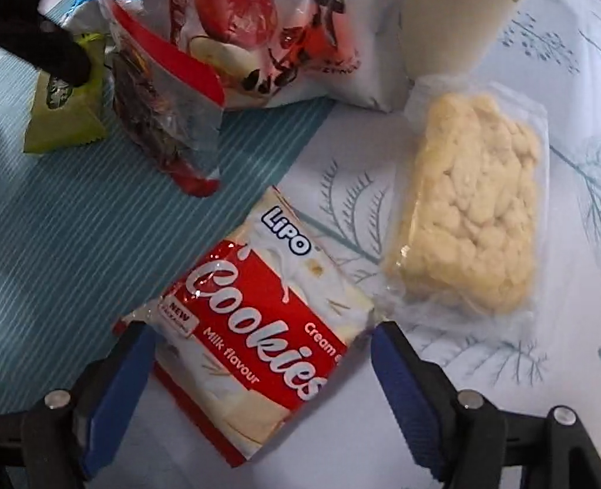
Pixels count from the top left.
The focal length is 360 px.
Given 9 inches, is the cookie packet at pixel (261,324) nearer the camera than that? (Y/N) Y
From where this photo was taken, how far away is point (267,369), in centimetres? The estimated depth of point (267,369) from the camera is 11.8 centimetres.
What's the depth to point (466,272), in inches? Point (466,272) sits 4.6 inches from the camera.
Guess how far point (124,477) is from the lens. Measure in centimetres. Point (124,477) has a depth from the camera of 11.4 centimetres.
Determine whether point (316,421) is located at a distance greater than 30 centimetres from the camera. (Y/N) N
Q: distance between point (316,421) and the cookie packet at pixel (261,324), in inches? The direct distance between point (316,421) and the cookie packet at pixel (261,324) works out to 1.8 inches.
